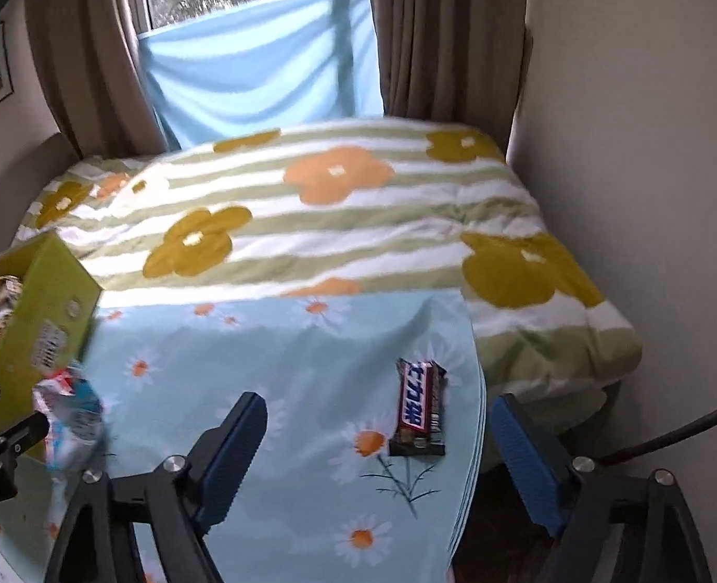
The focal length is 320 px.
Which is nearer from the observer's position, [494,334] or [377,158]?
[494,334]

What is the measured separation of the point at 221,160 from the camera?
0.904 metres

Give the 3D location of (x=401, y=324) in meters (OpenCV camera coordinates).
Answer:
(0.037, 0.028, 0.271)

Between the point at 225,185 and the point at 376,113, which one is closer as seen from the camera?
the point at 225,185

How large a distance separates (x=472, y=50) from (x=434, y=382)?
1143 mm

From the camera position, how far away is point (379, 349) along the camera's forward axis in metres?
0.258

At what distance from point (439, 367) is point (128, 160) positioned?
1.540 m

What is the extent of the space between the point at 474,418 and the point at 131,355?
0.332 m

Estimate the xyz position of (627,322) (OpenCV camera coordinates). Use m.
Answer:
(0.387, 0.038, 0.339)

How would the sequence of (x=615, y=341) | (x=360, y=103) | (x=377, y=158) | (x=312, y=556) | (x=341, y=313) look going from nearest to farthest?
1. (x=312, y=556)
2. (x=341, y=313)
3. (x=615, y=341)
4. (x=377, y=158)
5. (x=360, y=103)

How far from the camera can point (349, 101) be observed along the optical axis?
1.192 m

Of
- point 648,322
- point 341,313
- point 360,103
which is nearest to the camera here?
point 341,313

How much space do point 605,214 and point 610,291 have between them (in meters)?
0.168

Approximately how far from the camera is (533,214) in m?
0.615

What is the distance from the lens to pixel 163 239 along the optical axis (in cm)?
70.1

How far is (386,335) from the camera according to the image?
0.266 m

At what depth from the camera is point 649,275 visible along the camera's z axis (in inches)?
15.51

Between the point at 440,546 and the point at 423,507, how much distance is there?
32 mm

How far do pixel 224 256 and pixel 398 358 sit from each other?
50.5 cm

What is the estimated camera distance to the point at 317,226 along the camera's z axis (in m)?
0.656

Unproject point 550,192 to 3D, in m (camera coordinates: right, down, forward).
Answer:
(0.551, -0.298, 0.776)

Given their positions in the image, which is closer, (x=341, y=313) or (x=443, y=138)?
(x=341, y=313)

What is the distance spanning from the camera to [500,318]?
0.408 metres
